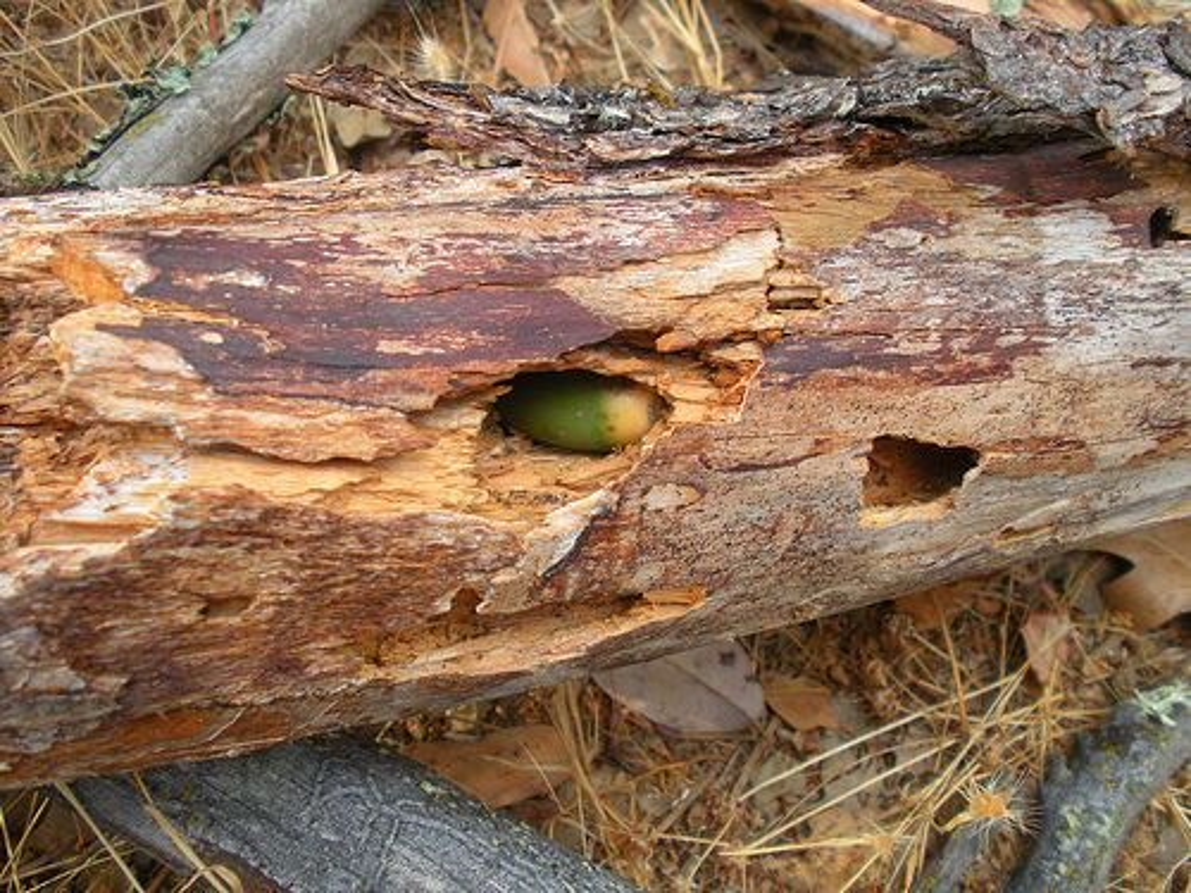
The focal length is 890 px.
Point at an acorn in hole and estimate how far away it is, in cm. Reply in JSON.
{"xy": [580, 410], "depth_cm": 14.7}
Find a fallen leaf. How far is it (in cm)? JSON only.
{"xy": [691, 689], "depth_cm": 21.2}
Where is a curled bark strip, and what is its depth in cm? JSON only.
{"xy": [687, 117], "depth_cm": 15.2}
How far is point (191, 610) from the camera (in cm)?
12.3
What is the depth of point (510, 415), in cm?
15.3
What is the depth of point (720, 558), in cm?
14.3
